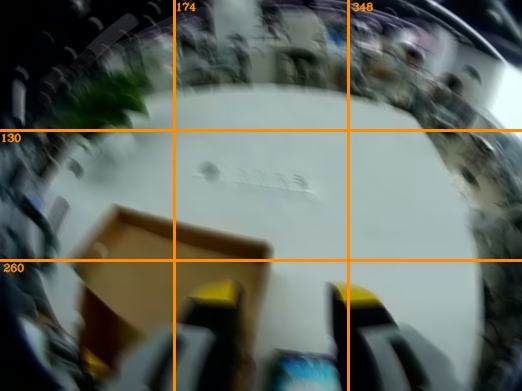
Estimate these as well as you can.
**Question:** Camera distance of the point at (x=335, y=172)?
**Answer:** 39.3 cm

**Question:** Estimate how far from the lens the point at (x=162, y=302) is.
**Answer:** 20.0 cm

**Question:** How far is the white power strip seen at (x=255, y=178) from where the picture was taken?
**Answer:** 39.8 cm

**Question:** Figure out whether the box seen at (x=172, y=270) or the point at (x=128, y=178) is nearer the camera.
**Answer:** the box seen at (x=172, y=270)

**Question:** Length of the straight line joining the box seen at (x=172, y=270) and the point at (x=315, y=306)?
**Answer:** 21.5 cm

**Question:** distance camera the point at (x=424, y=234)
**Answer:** 27.3 cm

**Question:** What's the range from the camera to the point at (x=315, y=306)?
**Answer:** 23.2 cm

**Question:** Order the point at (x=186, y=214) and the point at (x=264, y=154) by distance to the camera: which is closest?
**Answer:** the point at (x=186, y=214)

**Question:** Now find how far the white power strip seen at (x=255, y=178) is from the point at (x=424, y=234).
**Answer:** 39.0 cm

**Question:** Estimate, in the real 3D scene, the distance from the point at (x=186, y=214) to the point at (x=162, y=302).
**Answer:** 18.7 cm

